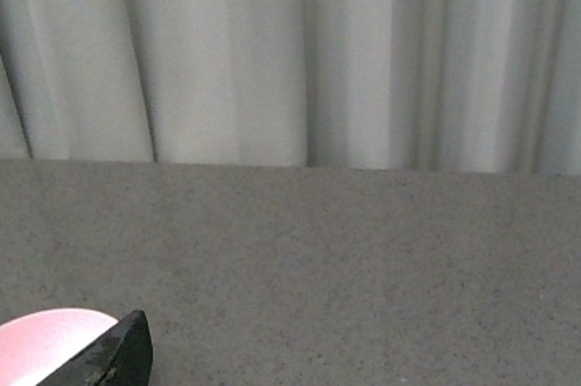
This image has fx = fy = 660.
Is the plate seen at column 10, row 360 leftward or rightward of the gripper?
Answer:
Confirmed: left.
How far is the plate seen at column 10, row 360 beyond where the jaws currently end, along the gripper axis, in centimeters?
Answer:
Close to 24.7 cm.
